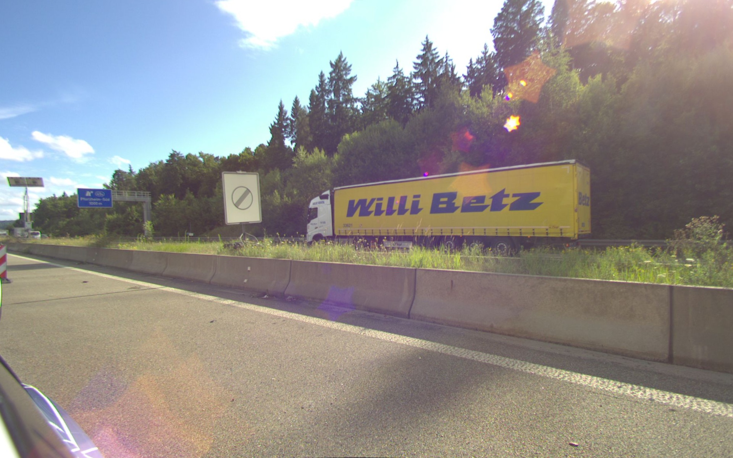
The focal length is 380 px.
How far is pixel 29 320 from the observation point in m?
6.73

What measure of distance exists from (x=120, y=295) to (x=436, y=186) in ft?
46.5

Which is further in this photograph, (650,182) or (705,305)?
(650,182)

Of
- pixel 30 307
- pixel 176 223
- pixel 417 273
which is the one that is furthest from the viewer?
pixel 176 223

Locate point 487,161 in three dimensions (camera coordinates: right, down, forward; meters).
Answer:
(9.67, -4.91, 29.11)

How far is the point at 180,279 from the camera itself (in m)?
12.4

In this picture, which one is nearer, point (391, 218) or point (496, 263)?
point (496, 263)

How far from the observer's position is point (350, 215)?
23.1 meters

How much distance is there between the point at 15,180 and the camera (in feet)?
125

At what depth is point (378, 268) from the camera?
720 centimetres

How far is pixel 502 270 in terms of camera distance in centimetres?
640

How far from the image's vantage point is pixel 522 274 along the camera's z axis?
551 centimetres

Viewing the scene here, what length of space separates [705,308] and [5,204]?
17354 millimetres

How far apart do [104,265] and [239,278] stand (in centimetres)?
1163

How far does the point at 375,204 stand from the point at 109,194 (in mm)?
60575

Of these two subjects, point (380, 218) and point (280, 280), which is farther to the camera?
point (380, 218)

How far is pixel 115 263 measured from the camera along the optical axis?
17.0 metres

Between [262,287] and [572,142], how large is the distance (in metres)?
22.7

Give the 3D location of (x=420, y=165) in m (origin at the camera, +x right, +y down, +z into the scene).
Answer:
(4.71, -4.73, 29.98)

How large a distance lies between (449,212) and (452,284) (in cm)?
1285

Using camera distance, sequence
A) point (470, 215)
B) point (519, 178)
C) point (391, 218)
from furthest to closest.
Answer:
point (391, 218)
point (470, 215)
point (519, 178)

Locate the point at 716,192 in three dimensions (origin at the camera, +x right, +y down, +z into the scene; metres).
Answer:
(19.80, -1.89, 21.24)

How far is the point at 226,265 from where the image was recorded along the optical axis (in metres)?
11.1
